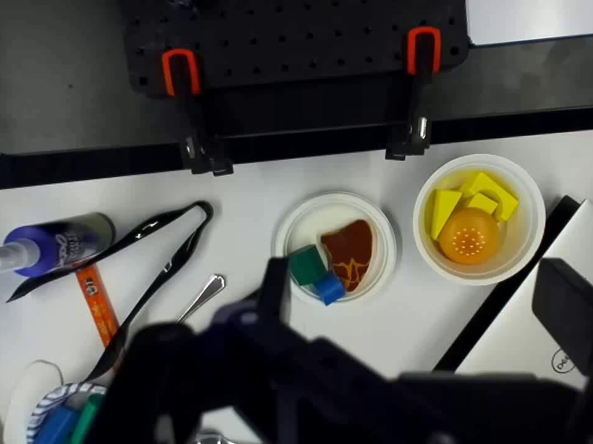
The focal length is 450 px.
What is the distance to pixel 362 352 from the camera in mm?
593

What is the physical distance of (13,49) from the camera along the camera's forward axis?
0.550 metres

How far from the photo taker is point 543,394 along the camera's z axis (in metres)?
0.088

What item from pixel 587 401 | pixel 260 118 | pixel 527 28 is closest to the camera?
pixel 587 401

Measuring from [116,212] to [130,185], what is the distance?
0.038m

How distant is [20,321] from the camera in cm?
59.9

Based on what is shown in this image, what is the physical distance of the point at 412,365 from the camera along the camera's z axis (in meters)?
0.593

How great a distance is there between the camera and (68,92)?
553 mm

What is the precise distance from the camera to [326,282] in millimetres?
530

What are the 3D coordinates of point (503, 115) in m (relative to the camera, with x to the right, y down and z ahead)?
(0.245, -0.127, 0.523)

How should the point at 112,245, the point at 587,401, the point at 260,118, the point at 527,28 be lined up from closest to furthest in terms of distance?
1. the point at 587,401
2. the point at 260,118
3. the point at 527,28
4. the point at 112,245

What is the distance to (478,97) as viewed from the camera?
20.55 inches

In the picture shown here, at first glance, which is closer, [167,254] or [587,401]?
[587,401]

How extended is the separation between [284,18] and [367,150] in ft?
0.698

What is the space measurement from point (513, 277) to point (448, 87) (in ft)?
0.837

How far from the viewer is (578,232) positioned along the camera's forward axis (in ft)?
1.811

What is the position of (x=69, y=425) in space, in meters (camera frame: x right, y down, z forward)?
(-0.285, 0.257, 0.591)

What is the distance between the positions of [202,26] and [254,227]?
250mm

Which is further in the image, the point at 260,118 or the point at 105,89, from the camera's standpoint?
the point at 105,89

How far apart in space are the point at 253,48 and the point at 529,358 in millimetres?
507

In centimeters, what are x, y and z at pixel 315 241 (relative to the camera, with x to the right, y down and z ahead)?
(2.5, 2.4, 56.3)

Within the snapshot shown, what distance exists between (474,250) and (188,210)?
34.7cm
